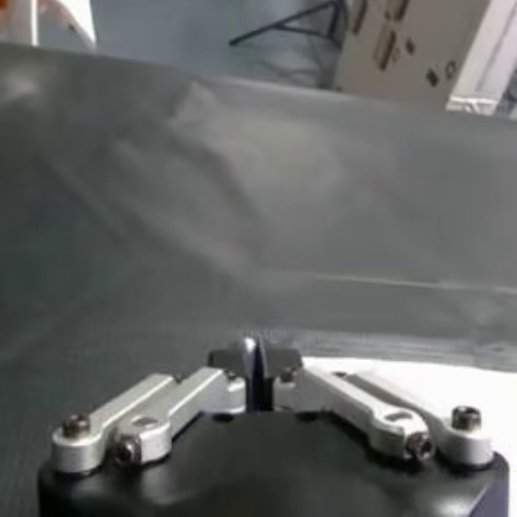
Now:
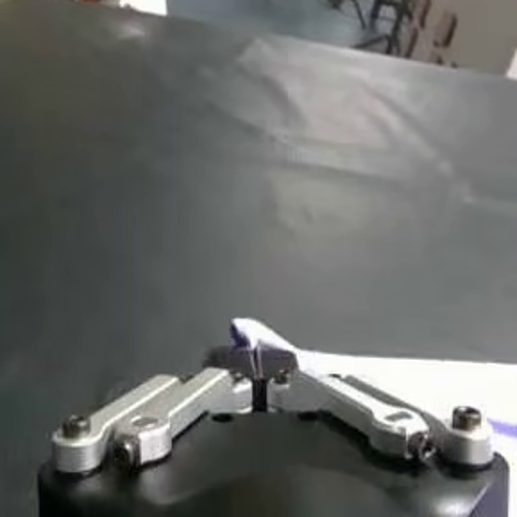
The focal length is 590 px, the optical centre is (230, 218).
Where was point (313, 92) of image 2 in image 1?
[277, 172]
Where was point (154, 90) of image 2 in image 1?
[49, 195]
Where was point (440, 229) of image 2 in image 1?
hidden
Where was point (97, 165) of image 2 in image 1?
out of view
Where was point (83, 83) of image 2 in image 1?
out of view
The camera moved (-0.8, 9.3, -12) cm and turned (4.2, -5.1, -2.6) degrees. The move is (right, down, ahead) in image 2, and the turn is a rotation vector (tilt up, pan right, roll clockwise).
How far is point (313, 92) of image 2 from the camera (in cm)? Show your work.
In image 1: (277, 172)
Lens distortion: small
Without the rotation = (277, 172) rotated by (-4.2, 5.1, 2.6) degrees = (331, 218)
Disparity in y = 218 - 92 = 126 px
Pixels from centre = 218 - 218 = 0 px
Depth = (focal length * move down - pixels from centre * move ahead) / disparity = (590 * 9.3 - 0 * (-12)) / 126 = (5487 - 0) / 126 = 5487 / 126 = 43.5 cm
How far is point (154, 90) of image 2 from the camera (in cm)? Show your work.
In image 1: (49, 195)
Lens distortion: small
Without the rotation = (49, 195) rotated by (-4.2, 5.1, 2.6) degrees = (105, 231)
Disparity in y = 231 - 90 = 141 px
Pixels from centre = 231 - 218 = 13 px
Depth = (focal length * move down - pixels from centre * move ahead) / disparity = (590 * 9.3 - 13 * (-12)) / 141 = (5487 - (-156)) / 141 = 5643 / 141 = 40.0 cm
